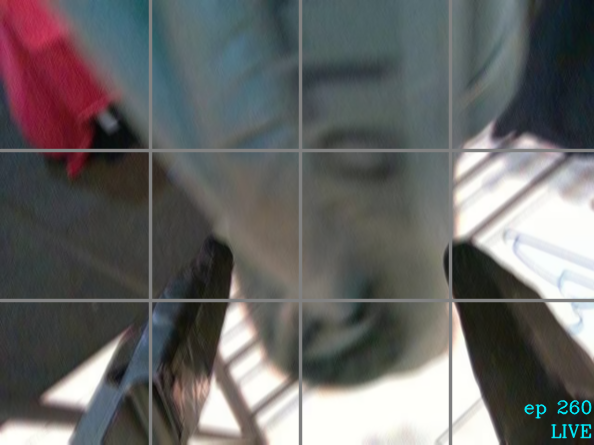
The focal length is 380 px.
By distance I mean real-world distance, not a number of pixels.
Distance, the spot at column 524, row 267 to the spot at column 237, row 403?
702 millimeters.
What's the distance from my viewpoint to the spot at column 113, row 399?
58 millimeters.
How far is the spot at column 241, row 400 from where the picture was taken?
807 millimeters.
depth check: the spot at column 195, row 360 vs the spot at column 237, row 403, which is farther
The spot at column 237, row 403.
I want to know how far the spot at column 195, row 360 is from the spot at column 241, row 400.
820 millimeters.
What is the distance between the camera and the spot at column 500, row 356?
75 millimeters.
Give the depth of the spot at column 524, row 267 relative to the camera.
850 millimeters.
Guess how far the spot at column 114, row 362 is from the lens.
64 millimeters.
